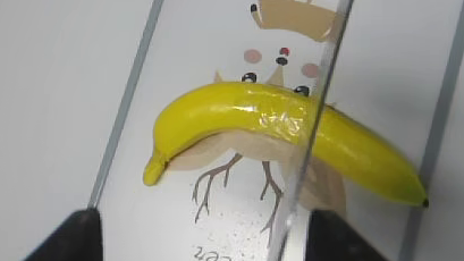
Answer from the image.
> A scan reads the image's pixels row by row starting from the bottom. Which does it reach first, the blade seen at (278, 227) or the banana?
the blade
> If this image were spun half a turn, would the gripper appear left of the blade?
no
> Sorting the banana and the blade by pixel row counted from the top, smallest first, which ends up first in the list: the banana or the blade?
the banana
